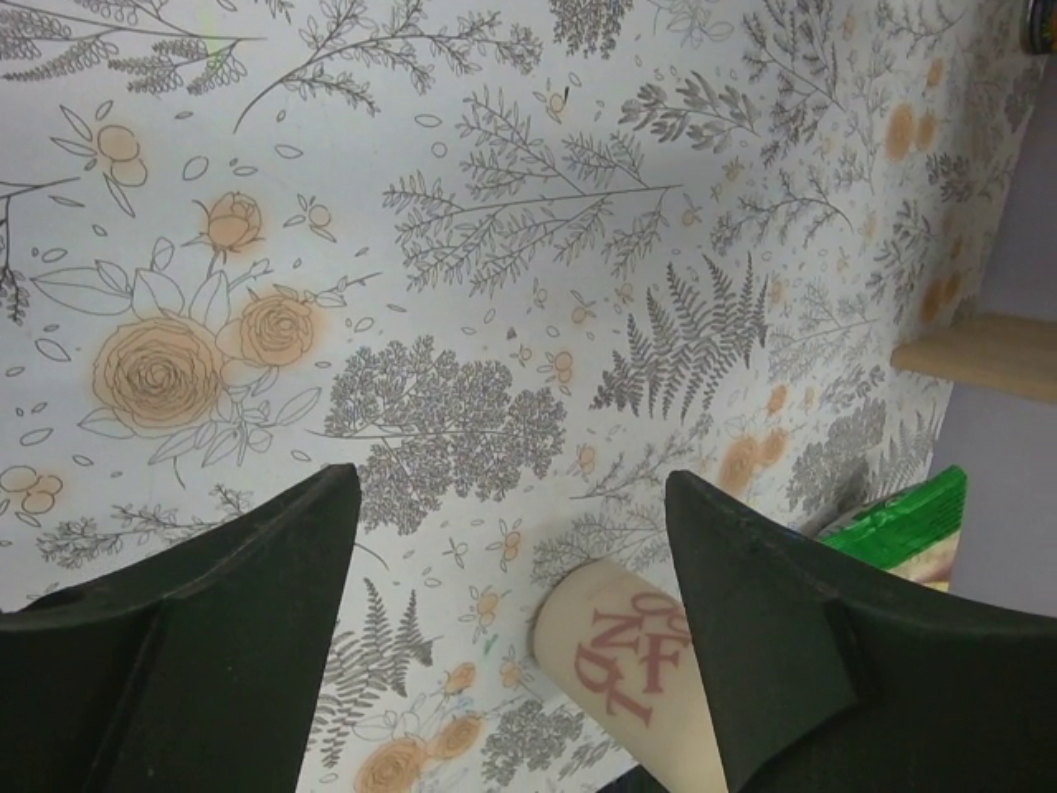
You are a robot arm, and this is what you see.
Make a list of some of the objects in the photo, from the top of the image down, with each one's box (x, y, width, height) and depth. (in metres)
1. wooden block: [892, 316, 165, 87], 0.532 m
2. green packet: [819, 466, 149, 125], 0.510 m
3. beige cup: [533, 562, 194, 231], 0.323 m

